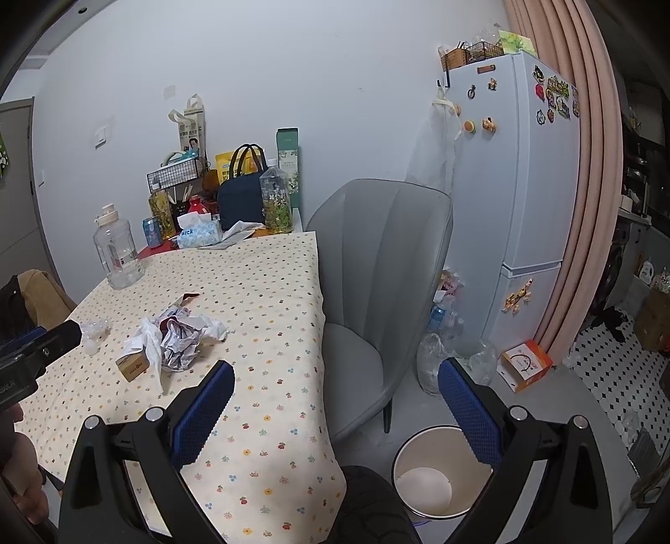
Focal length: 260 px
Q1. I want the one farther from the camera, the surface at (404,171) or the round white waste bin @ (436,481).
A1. Measured from the camera, the farther of the surface at (404,171) and the round white waste bin @ (436,481) is the surface at (404,171).

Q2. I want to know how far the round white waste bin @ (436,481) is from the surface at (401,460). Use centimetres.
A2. The 3D distance between the round white waste bin @ (436,481) and the surface at (401,460) comes to 20.6 centimetres.

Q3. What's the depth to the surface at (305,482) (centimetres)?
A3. Relative to the camera, the surface at (305,482) sits at a depth of 18.7 centimetres.

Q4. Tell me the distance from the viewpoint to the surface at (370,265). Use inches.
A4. The surface at (370,265) has a depth from the camera of 28.2 inches.

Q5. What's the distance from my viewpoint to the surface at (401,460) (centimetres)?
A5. In camera coordinates, the surface at (401,460) has a depth of 49.9 centimetres.

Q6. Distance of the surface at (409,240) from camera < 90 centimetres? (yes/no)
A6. yes

